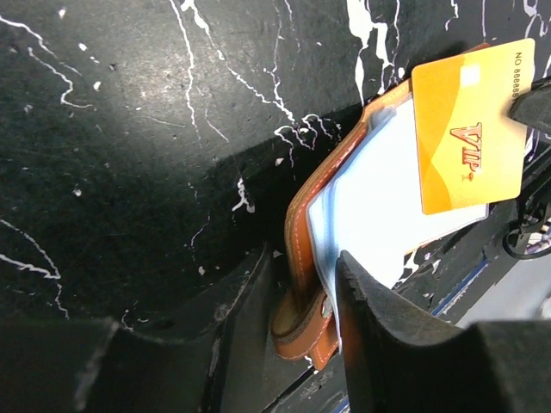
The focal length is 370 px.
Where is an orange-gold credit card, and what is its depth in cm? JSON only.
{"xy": [470, 85], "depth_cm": 17.2}
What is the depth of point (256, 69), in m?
0.12
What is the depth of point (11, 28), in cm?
8.0
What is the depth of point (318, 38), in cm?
13.1
